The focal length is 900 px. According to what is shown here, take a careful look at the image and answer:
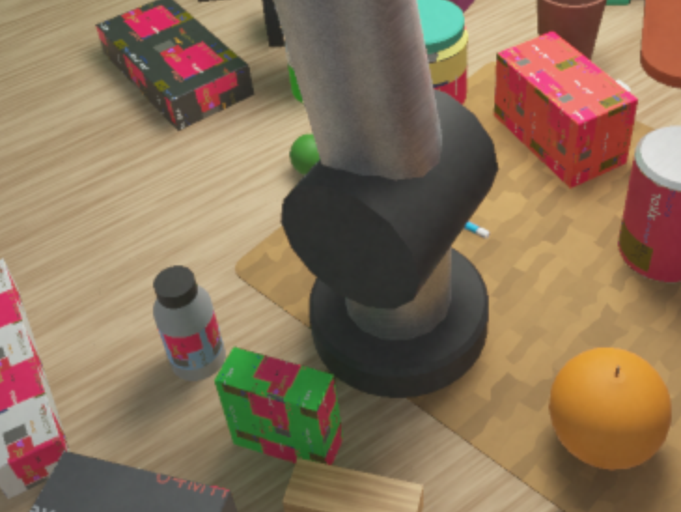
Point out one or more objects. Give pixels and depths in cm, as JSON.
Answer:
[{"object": "box", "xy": [564, 109], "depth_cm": 76.9}]

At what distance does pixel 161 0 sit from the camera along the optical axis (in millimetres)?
1012

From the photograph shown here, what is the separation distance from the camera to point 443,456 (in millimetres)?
649

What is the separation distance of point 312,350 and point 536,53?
349 mm

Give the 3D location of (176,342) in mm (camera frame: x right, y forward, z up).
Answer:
(-120, 675, -63)

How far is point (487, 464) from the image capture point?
64.2 cm

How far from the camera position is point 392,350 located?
2.191ft

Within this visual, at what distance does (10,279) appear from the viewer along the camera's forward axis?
0.751 m

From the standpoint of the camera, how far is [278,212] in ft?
2.710

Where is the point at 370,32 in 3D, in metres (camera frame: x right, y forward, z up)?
(0.017, 0.492, 0.123)

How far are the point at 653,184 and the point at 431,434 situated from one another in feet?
0.808

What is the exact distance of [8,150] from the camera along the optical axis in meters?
0.917

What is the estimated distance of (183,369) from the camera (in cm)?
69.9
